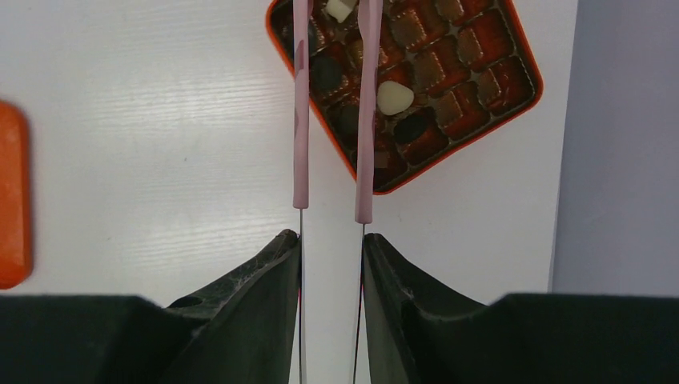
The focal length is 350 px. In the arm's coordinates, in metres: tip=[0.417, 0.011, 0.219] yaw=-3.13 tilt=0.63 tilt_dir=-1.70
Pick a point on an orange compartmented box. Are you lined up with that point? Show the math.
Orange compartmented box: at (456, 55)
Spot straight below the gripper: (312, 156)
Error right in the image ~ 0.123 m
Error up in the image ~ 0.095 m
Image right, in the arm's axes = (cos(yaw), sin(yaw)) = (cos(-3.13), sin(-3.13)) = (-1.000, -0.012)
Image up, in the arm's axes = (-sin(yaw), cos(yaw)) = (0.012, -1.000)
Move = error right * image right + error up * image up = 0.123 * (-1.000, -0.012) + 0.095 * (0.012, -1.000) = (-0.122, -0.096) m
New position = tip + move = (0.417, 0.011) + (-0.122, -0.096) = (0.295, -0.085) m
Distance to move = sqrt((-0.122)**2 + (-0.096)**2) = 0.155 m
Lined up (within 0.02 m)? 0.155 >= 0.02, so no
